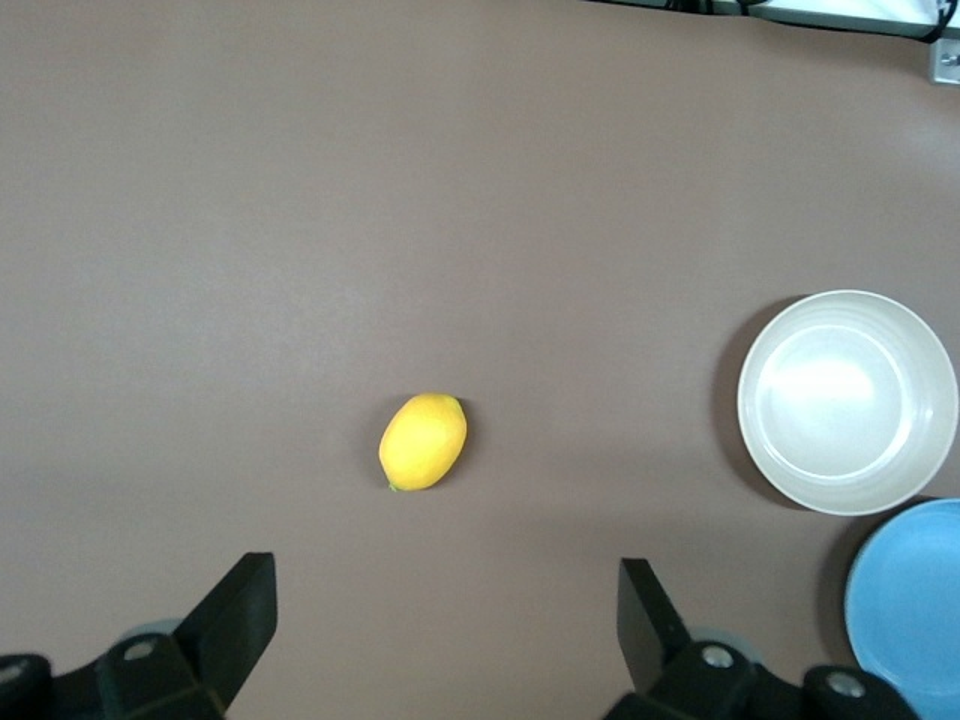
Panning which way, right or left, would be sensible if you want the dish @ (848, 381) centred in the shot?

Right

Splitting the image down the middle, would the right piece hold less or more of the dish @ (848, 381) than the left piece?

More

